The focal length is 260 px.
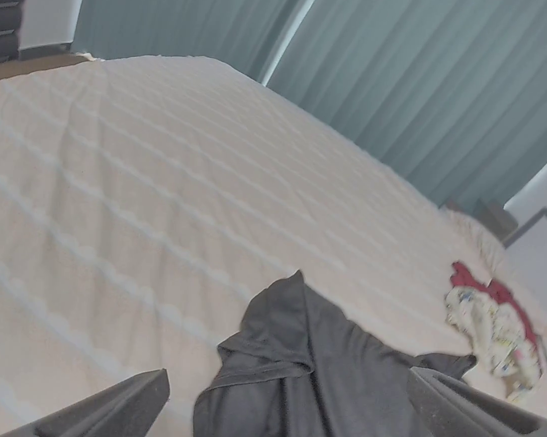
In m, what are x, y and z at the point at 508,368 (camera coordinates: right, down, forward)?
(0.553, 0.341, 0.408)

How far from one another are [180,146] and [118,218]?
0.226 m

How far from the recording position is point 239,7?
4.169 feet

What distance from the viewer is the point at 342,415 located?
236mm

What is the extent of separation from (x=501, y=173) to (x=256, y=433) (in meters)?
2.041

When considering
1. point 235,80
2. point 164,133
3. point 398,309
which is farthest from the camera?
point 235,80

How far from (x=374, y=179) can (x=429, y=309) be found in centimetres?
58.3

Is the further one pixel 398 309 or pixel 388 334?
pixel 398 309

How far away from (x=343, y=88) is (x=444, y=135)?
2.213 feet

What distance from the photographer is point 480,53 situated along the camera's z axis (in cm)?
106.8

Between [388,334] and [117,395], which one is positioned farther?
[388,334]

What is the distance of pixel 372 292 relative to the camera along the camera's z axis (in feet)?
1.428

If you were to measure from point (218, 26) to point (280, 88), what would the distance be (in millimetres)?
532

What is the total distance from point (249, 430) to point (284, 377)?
70 mm

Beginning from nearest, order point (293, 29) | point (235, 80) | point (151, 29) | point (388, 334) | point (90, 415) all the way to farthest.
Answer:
1. point (90, 415)
2. point (388, 334)
3. point (235, 80)
4. point (293, 29)
5. point (151, 29)

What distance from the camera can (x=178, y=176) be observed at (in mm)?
408

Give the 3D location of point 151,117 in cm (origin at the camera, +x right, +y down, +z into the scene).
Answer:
(-25.4, -21.4, 50.3)

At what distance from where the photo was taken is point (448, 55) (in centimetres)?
113.5

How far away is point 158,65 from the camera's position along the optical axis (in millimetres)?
772

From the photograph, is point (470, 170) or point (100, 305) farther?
point (470, 170)

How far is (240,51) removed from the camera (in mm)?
1411

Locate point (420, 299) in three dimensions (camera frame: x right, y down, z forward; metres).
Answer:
(0.323, 0.173, 0.502)

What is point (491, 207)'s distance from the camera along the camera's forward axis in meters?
1.461
